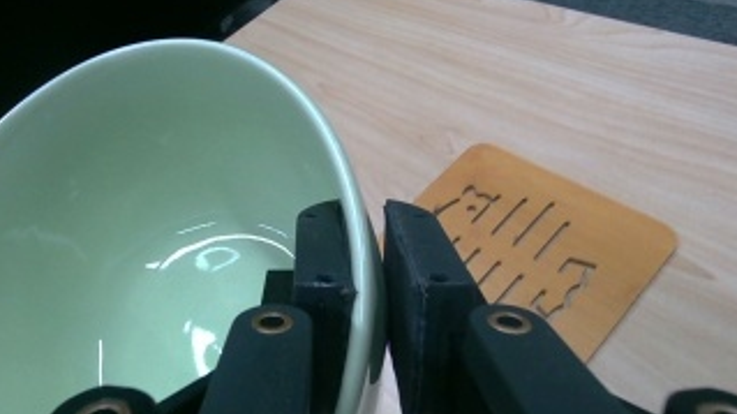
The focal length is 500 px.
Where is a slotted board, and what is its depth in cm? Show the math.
Pixel: (564, 253)
Opposite edges: (439, 176), (633, 298)
Span in the image = √((633 - 439)² + (298 - 176)²) = 229 px
Real span ≈ 13.8 cm
Depth = focal length × real span / span in the image = 500 × 13.8 / 229 = 30.1 cm
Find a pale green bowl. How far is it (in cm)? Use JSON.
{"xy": [102, 234], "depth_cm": 17.9}
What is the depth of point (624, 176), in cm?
31.6
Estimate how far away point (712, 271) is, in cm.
26.6
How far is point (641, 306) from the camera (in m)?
0.265
